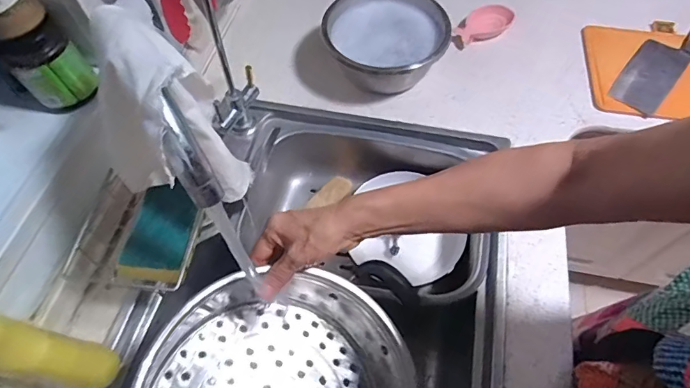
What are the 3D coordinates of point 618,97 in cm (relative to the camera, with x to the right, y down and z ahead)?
(44.8, -15.8, 67.5)

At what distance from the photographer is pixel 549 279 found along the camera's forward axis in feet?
1.758

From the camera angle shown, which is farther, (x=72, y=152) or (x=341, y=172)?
(x=341, y=172)

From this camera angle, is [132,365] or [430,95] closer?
[132,365]

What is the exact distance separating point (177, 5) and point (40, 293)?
0.384 m

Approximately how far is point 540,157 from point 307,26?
23.75 inches

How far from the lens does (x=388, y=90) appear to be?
69.2 centimetres

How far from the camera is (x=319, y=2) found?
0.846 metres

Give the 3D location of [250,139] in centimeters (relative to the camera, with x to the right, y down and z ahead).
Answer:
(-14.4, -8.5, 67.9)

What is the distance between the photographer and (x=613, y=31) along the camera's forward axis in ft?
2.449

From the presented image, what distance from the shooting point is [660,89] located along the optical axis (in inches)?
25.80

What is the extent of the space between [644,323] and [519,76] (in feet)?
1.460

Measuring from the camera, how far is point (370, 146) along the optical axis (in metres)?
0.684

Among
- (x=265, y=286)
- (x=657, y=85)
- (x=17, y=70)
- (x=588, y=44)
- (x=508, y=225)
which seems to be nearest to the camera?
(x=508, y=225)

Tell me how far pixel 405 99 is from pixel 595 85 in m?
0.324

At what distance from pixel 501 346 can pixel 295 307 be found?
245mm

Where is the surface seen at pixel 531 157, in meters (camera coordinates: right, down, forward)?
(0.161, -0.031, 0.362)

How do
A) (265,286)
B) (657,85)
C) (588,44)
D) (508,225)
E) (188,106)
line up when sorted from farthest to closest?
(588,44) → (657,85) → (265,286) → (508,225) → (188,106)

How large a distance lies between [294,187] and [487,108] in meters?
0.336

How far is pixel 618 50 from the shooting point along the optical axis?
72.3cm

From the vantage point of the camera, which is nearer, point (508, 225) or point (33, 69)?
point (508, 225)

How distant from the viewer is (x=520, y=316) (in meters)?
0.513

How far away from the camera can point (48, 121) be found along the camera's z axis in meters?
0.531
